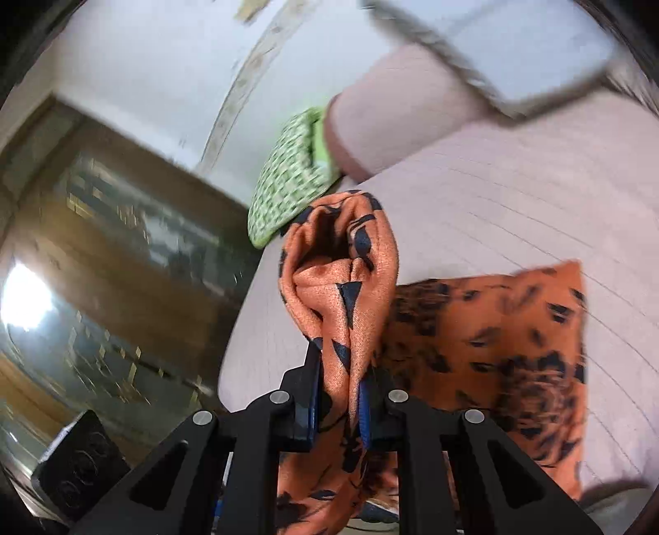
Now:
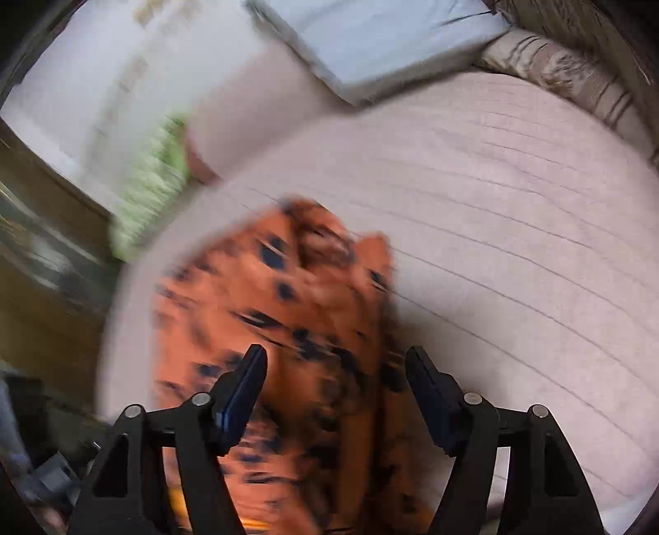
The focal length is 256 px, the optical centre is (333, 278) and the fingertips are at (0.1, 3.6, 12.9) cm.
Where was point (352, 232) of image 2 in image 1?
[548, 254]
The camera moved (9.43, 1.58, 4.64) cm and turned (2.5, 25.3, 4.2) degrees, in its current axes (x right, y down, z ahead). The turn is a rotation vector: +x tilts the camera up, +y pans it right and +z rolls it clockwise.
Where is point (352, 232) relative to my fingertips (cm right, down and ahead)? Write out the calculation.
Match in image 1: (548, 254)
Lens distortion: too large to triangulate
Depth by eye ≈ 24.4 cm
Right of the camera = (x - centre x) · depth / focal length = (352 - 333) · 24.4 / 256 = 1.8 cm
Down from the camera = (y - centre y) · depth / focal length = (232 - 278) · 24.4 / 256 = -4.4 cm
Offset = (right, down, depth) - fingertips = (1.8, -4.4, 24.4) - (0.1, 3.6, 12.9) = (1.7, -8.0, 11.5) cm
Would closing now pinch that exact spot? no
